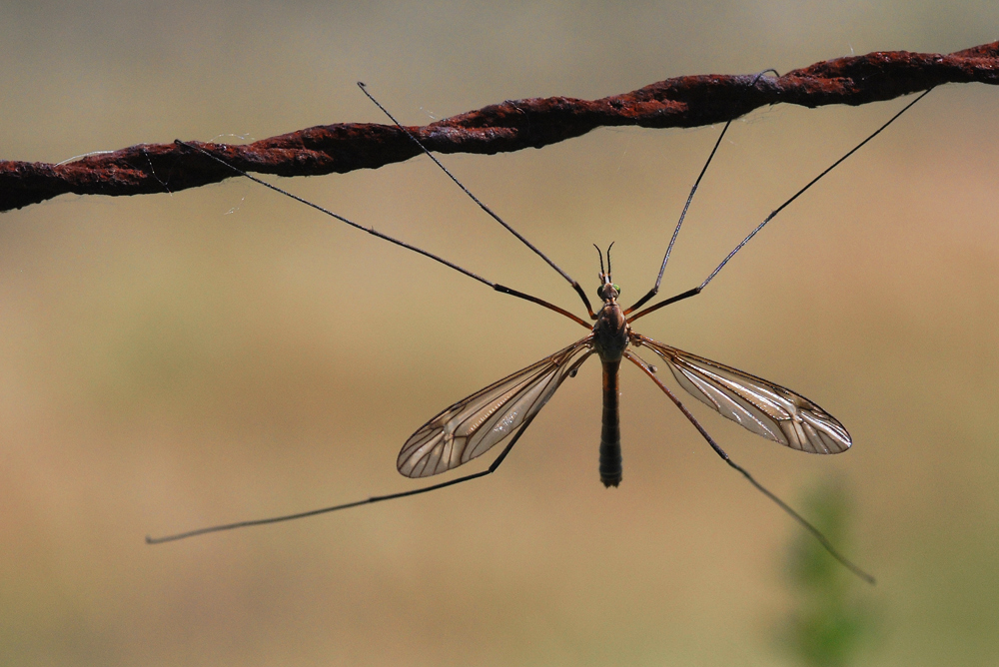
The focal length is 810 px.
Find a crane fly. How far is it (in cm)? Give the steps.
Pixel: (613, 347)
Edges: (146, 539), (835, 419)
Size in the image = √((835 − 146)² + (539 − 419)²) = 699 px
Real size ≈ 5.5 cm
Distance from the camera = focal length × real size ÷ size in the image = 810 × 5.5 ÷ 699 = 6.4 cm
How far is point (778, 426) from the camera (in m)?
0.06
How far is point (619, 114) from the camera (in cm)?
5.0
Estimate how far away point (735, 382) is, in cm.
6.6
